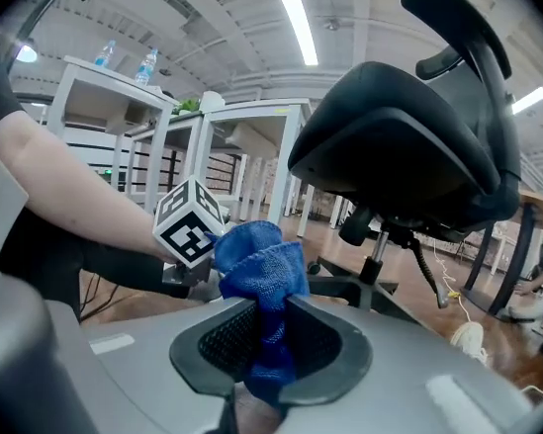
Tell me if the cloth is nearer to the camera than 0.083 m. Answer yes or no. If it isn't there, say "None". -> no
